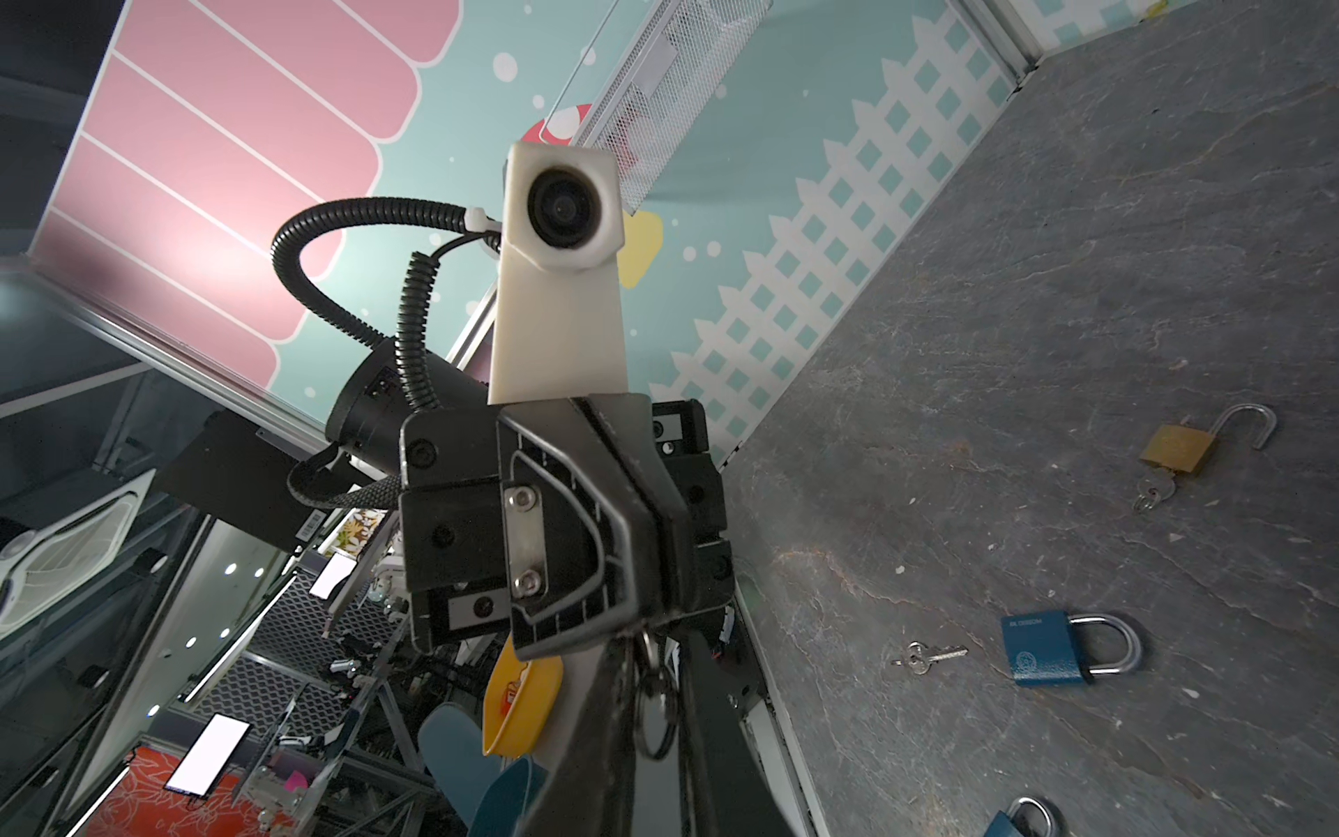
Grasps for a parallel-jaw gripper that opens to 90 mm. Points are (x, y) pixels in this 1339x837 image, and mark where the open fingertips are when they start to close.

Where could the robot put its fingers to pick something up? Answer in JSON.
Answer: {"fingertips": [[1059, 598], [1092, 711]]}

